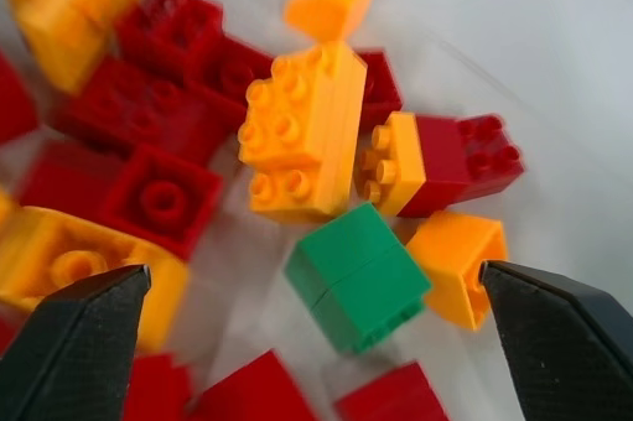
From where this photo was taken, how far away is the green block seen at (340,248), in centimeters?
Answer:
roughly 14.3 centimeters
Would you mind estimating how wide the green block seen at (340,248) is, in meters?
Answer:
roughly 0.016 meters
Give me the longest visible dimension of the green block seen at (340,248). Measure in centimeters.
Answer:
roughly 3.5 centimeters
